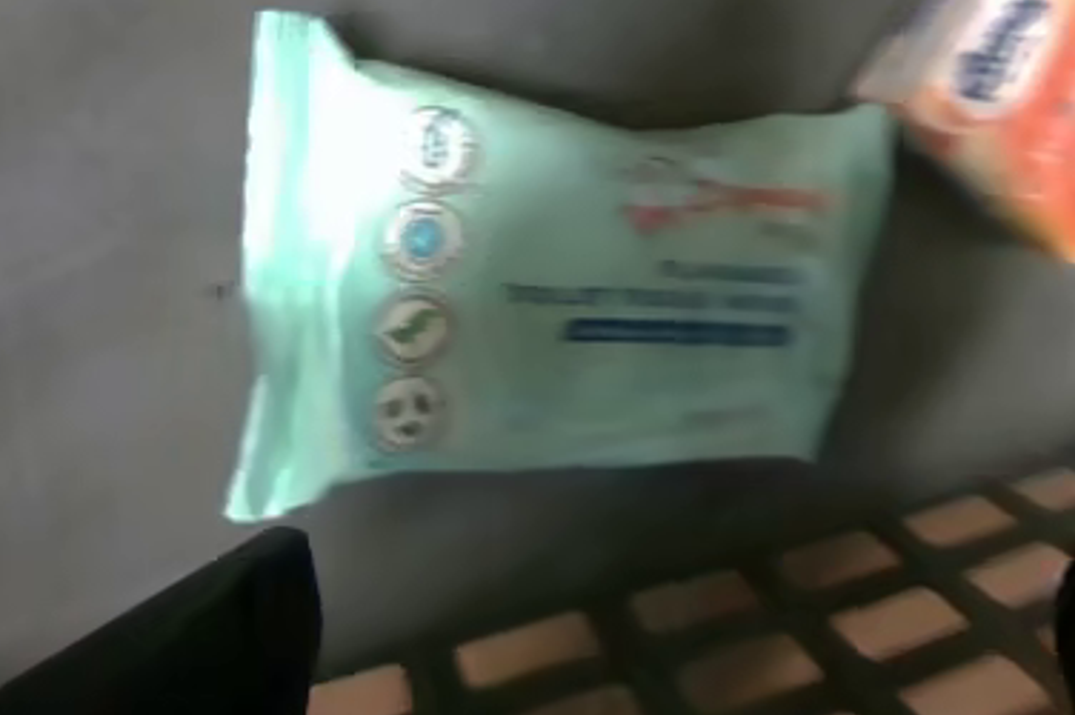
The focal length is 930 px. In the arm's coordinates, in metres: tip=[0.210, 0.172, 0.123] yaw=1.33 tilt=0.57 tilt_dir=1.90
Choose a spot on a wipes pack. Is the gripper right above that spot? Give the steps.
Wipes pack: at (550, 290)
Where the gripper would land: (448, 366)
Error right in the image ~ 0.020 m
Error up in the image ~ 0.012 m
Image right, in the arm's axes = (cos(yaw), sin(yaw)) = (cos(1.33), sin(1.33)) = (0.238, 0.971)
Image up, in the arm's axes = (-sin(yaw), cos(yaw)) = (-0.971, 0.238)
Move = error right * image right + error up * image up = 0.020 * (0.238, 0.971) + 0.012 * (-0.971, 0.238) = (-0.007, 0.022) m
Goal = tip + move = (0.210, 0.172) + (-0.007, 0.022) = (0.203, 0.194) m
Distance to move = sqrt((-0.007)**2 + 0.022**2) = 0.023 m
Lined up (within 0.02 m)? 0.023 >= 0.02, so no
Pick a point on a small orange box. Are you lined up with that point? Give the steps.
Small orange box: at (1027, 92)
Where the gripper would land: (448, 366)
Error right in the image ~ 0.125 m
Error up in the image ~ 0.051 m
Image right, in the arm's axes = (cos(yaw), sin(yaw)) = (cos(1.33), sin(1.33)) = (0.238, 0.971)
Image up, in the arm's axes = (-sin(yaw), cos(yaw)) = (-0.971, 0.238)
Move = error right * image right + error up * image up = 0.125 * (0.238, 0.971) + 0.051 * (-0.971, 0.238) = (-0.020, 0.134) m
Goal = tip + move = (0.210, 0.172) + (-0.020, 0.134) = (0.190, 0.306) m
Distance to move = sqrt((-0.020)**2 + 0.134**2) = 0.135 m
Lined up (within 0.02 m)? 0.135 >= 0.02, so no
